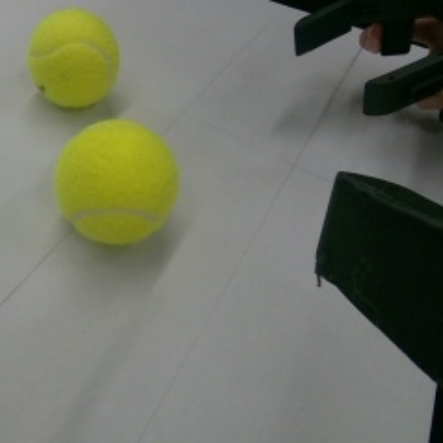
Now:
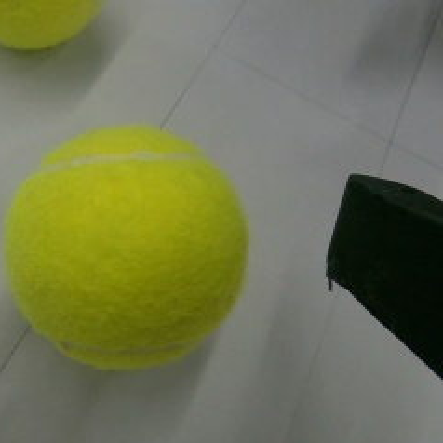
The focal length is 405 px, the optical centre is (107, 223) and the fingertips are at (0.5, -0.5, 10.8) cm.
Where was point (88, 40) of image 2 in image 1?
[106, 106]
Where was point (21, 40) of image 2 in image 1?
[68, 100]
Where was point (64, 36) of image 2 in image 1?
[93, 100]
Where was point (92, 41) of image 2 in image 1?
[108, 107]
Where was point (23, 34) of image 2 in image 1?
[70, 96]
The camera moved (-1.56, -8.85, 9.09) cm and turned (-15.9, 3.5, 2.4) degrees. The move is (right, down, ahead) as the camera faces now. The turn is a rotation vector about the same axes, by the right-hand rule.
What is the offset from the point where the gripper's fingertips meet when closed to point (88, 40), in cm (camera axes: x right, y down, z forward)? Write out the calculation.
Match in image 1: (106, 106)
Lens distortion: small
Corrected for the turn = (106, 106) rotated by (15.9, -3.5, -2.4) degrees = (71, -30)
Shift in y = -30 - 40 = -70 px
Pixels from centre = -30 - 223 = -253 px
Depth = (focal length × move down - pixels from centre × move ahead) / shift = (405 × (-8.85) - (-253) × 9.09) / (-70) = (-3584.25 - (-2299.77)) / (-70) = -1284.48 / (-70) = 18.3 cm
Right of the camera = (x - centre x) × depth / focal length = (88 - 107) × 18.3 / 405 = -0.9 cm
Down from the camera = (y - centre y) × depth / focal length = (40 - 223) × 18.3 / 405 = -8.3 cm
Offset = (right, down, depth) - fingertips = (-0.9, -8.3, 18.3) - (0.5, -0.5, 10.8) = (-1.4, -7.8, 7.5) cm
Between the fingers? no
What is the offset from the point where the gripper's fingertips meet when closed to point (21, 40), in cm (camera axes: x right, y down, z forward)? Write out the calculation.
Match in image 1: (68, 100)
Lens distortion: small
Corrected for the turn = (68, 100) rotated by (15.9, -3.5, -2.4) degrees = (27, -37)
Shift in y = -37 - 40 = -77 px
Pixels from centre = -37 - 223 = -260 px
Depth = (focal length × move down - pixels from centre × move ahead) / shift = (405 × (-8.85) - (-260) × 9.09) / (-77) = (-3584.25 - (-2363.4)) / (-77) = -1220.85 / (-77) = 15.9 cm
Right of the camera = (x - centre x) × depth / focal length = (21 - 107) × 15.9 / 405 = -3.4 cm
Down from the camera = (y - centre y) × depth / focal length = (40 - 223) × 15.9 / 405 = -7.2 cm
Offset = (right, down, depth) - fingertips = (-3.4, -7.2, 15.9) - (0.5, -0.5, 10.8) = (-3.9, -6.7, 5.1) cm
Between the fingers? no
